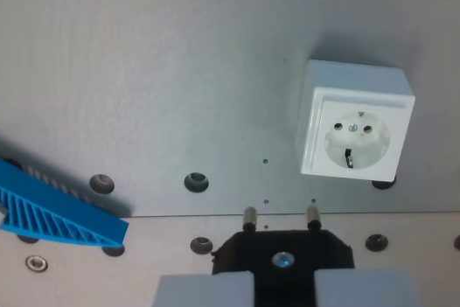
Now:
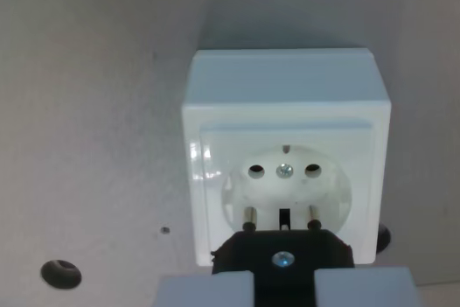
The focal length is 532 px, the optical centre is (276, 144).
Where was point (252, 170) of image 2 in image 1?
[335, 125]
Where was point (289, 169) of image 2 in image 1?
[355, 127]
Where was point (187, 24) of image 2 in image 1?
[308, 44]
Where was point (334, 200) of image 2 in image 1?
[377, 146]
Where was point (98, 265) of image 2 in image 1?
[221, 178]
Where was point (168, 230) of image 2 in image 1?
[267, 161]
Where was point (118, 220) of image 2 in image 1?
[240, 152]
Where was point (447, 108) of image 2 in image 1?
[438, 106]
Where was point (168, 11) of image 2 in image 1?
[299, 36]
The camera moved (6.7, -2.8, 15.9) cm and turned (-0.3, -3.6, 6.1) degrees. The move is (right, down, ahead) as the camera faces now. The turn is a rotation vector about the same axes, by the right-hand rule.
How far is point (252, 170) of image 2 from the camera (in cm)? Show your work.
Match in image 1: (335, 125)
Lens distortion: small
With the camera's turn undone = (335, 125) rotated by (0.3, 3.6, -6.1) degrees = (367, 114)
Parallax in x = 367 − 252 = 115 px
Pixels from centre = 367 − 276 = 91 px
Depth = (focal length × move right − pixels from centre × move ahead) / parallax = (532 × 6.7 − 91 × 15.9) / 115 = (3564.4 − 1446.9) / 115 = 2117.5 / 115 = 18.4 cm
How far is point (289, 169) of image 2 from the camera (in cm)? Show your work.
Match in image 1: (355, 127)
Lens distortion: small
With the camera's turn undone = (355, 127) rotated by (0.3, 3.6, -6.1) degrees = (387, 114)
Parallax in x = 387 − 289 = 98 px
Pixels from centre = 387 − 276 = 111 px
Depth = (focal length × move right − pixels from centre × move ahead) / parallax = (532 × 6.7 − 111 × 15.9) / 98 = (3564.4 − 1764.9) / 98 = 1799.5 / 98 = 18.4 cm
